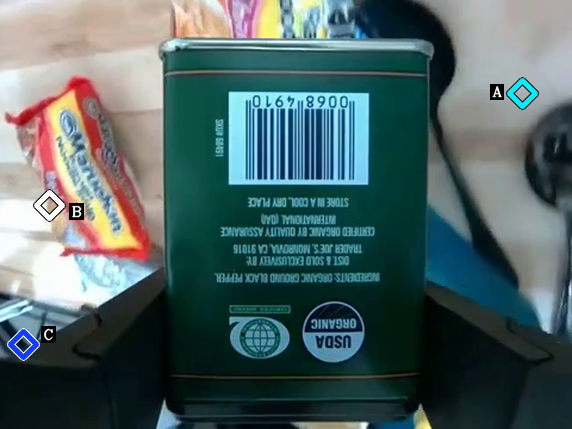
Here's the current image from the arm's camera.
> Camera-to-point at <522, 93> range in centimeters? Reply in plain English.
The point at <522, 93> lies at roughly 20.1 cm from the camera.
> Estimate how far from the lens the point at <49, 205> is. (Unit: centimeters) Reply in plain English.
The range from the camera to the point at <49, 205> is 31.2 cm.
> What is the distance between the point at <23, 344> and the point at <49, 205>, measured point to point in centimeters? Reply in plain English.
As the crow flies, the point at <23, 344> to the point at <49, 205> is 52.0 cm.
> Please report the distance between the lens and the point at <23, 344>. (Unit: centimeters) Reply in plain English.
Relative to the camera, the point at <23, 344> sits at a depth of 67.0 cm.
